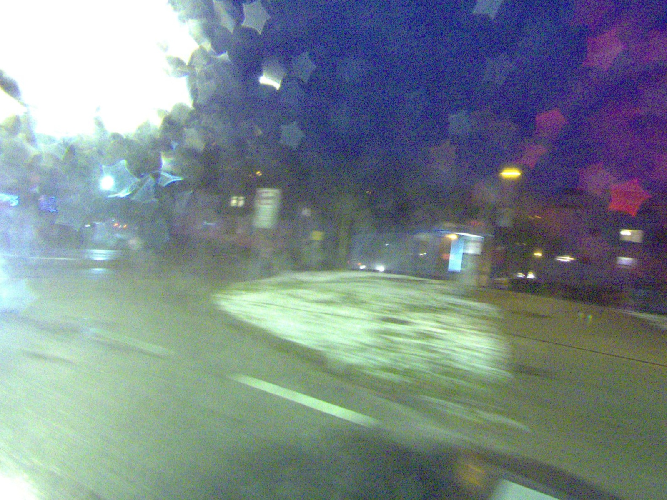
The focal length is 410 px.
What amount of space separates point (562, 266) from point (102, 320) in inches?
1837

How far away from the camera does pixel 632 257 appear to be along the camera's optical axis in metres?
42.0

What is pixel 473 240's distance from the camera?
18717mm

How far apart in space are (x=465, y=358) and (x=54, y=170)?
44.3 metres

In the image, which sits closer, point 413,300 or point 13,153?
point 413,300

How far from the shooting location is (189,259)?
167 feet

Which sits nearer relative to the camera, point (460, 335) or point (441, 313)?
point (460, 335)

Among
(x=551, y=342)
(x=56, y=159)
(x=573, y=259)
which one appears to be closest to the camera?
(x=551, y=342)

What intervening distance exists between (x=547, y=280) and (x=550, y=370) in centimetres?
4284

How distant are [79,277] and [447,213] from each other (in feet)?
232

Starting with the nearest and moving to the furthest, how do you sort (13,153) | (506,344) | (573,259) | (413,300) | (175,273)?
(506,344)
(413,300)
(175,273)
(13,153)
(573,259)

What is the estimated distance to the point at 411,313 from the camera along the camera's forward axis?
10685 mm

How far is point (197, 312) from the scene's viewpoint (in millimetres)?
10149

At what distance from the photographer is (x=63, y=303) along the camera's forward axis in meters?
9.11

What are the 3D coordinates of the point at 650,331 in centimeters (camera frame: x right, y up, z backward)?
(839, -209, -1094)

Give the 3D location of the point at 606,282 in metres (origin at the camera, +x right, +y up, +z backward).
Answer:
(28.12, -3.25, -42.60)

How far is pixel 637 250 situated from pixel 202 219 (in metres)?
48.2

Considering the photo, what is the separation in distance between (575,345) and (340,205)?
20.9 m

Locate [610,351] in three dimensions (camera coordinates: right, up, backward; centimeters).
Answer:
(559, -198, -830)

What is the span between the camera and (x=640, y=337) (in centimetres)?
1009

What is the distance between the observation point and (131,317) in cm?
826

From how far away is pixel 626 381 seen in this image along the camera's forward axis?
6.32 m

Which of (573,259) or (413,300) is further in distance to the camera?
(573,259)
